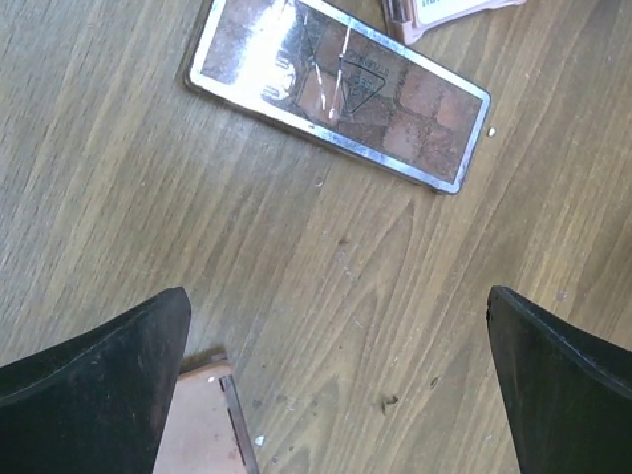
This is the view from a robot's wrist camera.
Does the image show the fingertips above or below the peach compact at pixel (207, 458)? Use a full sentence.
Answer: In the image, the fingertips are above the peach compact at pixel (207, 458).
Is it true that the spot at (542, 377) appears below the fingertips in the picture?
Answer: Yes.
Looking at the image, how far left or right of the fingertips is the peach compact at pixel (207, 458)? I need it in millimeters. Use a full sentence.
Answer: The left/right gap between the gripper fingers and the peach compact at pixel (207, 458) measures 55 mm left.
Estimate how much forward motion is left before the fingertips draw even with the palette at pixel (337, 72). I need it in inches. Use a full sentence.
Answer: The forward offset of the palette at pixel (337, 72) from the gripper's fingertips along the gripper's pointing direction is 4.2 in.
